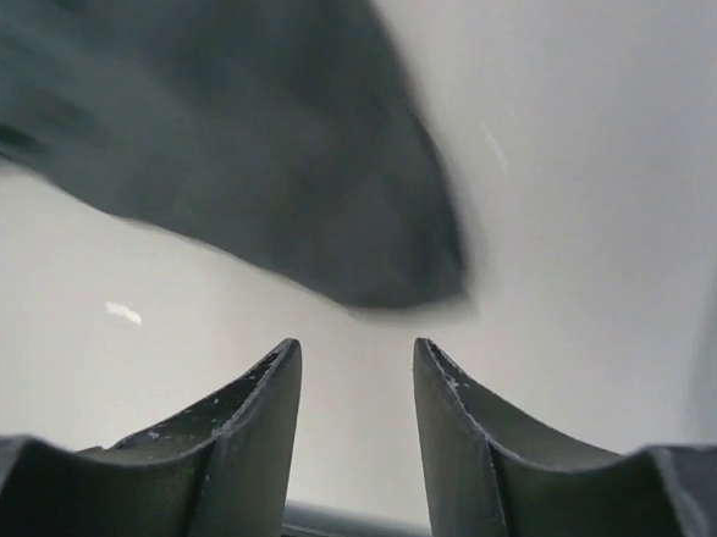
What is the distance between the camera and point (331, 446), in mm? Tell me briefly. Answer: The z-distance from the camera to point (331, 446) is 306 millimetres.
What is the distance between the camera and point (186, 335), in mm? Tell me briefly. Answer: The z-distance from the camera to point (186, 335) is 307 millimetres.
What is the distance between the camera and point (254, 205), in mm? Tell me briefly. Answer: The z-distance from the camera to point (254, 205) is 274 millimetres.
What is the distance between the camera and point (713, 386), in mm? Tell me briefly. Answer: The z-distance from the camera to point (713, 386) is 248 millimetres.
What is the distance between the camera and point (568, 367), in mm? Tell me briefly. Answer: The z-distance from the camera to point (568, 367) is 262 millimetres.
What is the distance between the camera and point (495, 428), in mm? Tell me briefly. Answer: The z-distance from the camera to point (495, 428) is 78 millimetres.
